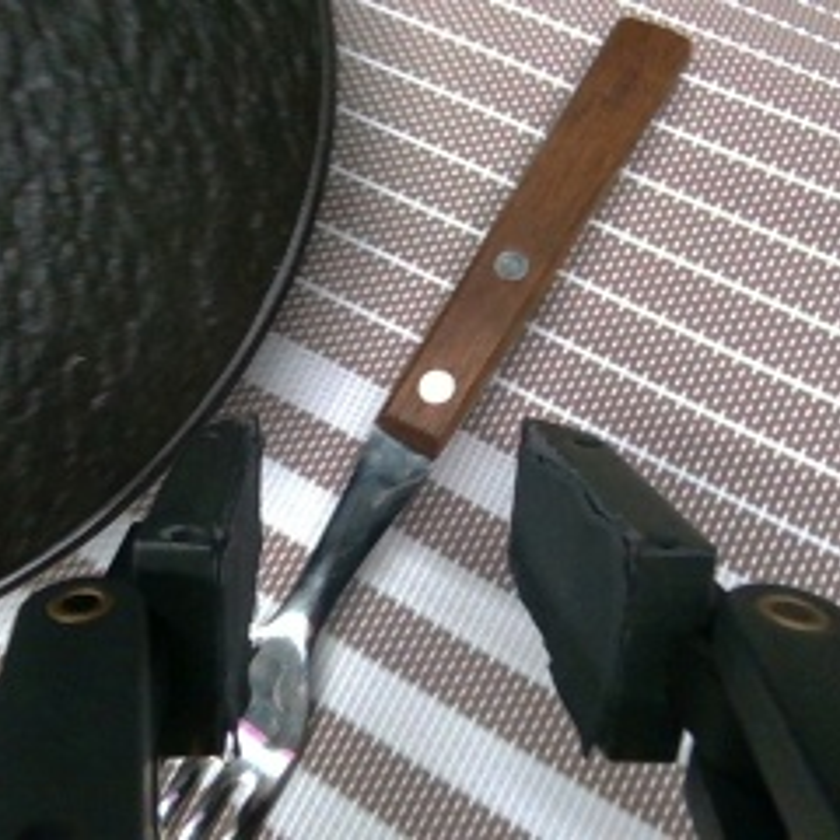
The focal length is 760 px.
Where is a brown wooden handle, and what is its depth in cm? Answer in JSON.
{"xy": [628, 85], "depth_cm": 14.9}
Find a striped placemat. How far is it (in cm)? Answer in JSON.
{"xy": [792, 334], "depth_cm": 14.4}
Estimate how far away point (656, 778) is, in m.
0.130
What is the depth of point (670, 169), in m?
0.154
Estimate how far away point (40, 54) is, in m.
0.163
